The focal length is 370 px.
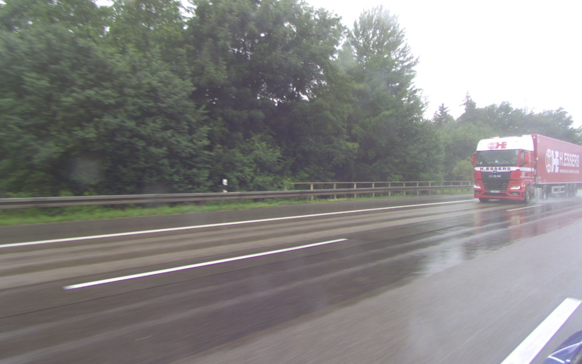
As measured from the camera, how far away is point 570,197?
82.0 ft

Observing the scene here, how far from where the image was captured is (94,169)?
15.2 metres

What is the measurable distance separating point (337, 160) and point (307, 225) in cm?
2451

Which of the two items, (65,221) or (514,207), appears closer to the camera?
(65,221)

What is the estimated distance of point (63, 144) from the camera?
44.1 feet

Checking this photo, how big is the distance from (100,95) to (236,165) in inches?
344

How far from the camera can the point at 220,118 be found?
21528mm

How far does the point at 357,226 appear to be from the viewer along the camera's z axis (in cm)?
1065

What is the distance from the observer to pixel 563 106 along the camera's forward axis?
265ft

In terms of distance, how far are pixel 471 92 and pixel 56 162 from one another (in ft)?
274

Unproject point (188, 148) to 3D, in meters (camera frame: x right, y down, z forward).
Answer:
(-5.17, -1.65, 18.17)

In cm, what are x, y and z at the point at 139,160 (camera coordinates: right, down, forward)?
(-660, -90, 1547)

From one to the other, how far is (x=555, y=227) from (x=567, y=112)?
278ft

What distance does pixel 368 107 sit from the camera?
3591cm

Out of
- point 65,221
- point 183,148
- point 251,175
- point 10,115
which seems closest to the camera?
point 65,221

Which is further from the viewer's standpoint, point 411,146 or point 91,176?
point 411,146

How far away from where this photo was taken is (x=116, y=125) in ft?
47.3

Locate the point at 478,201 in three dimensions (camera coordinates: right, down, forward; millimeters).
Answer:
(10821, 1056, 22075)

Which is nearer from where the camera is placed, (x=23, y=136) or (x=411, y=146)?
(x=23, y=136)

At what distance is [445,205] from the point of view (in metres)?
18.4

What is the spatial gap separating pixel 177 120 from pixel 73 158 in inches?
209

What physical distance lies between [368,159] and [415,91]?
8.43 m

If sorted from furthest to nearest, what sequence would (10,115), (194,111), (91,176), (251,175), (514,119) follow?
(514,119)
(251,175)
(194,111)
(91,176)
(10,115)
